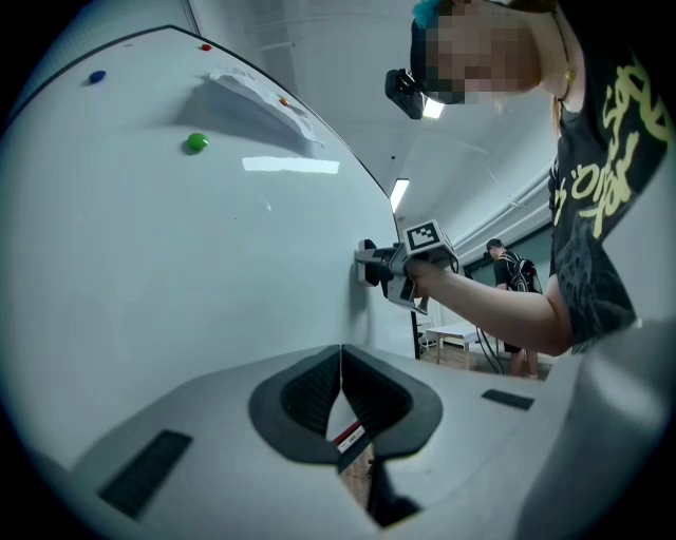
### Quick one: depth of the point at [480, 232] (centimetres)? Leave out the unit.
215.8

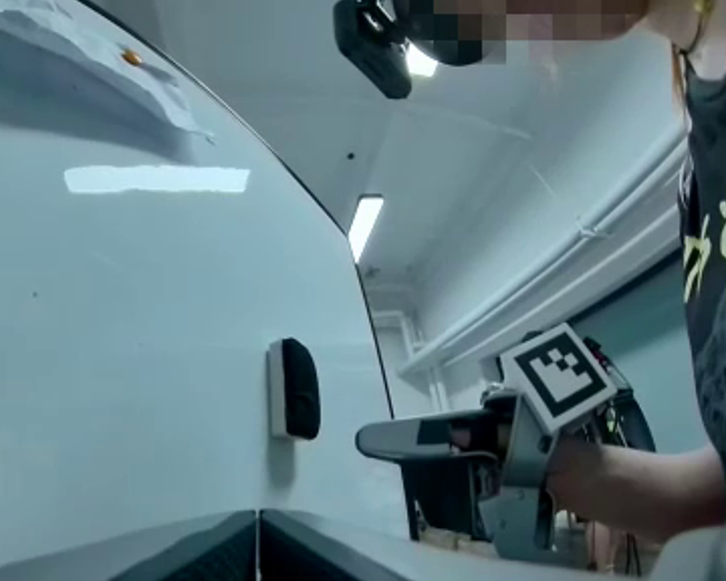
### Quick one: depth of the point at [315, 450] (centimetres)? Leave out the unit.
35.4

